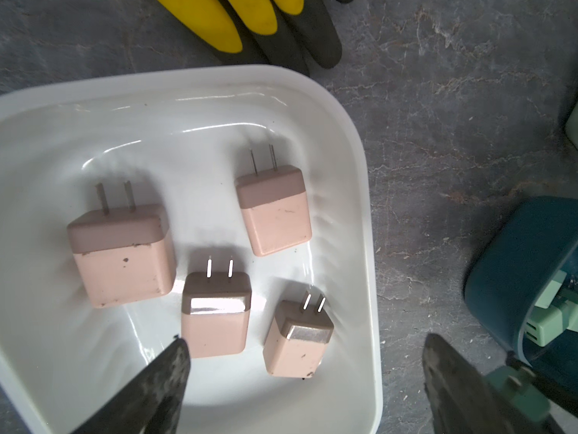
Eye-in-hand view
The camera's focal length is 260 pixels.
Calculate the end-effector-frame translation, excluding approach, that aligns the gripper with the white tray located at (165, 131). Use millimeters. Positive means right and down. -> -79, -61
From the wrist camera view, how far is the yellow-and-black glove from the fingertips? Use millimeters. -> 148
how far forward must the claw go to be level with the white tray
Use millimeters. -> 90
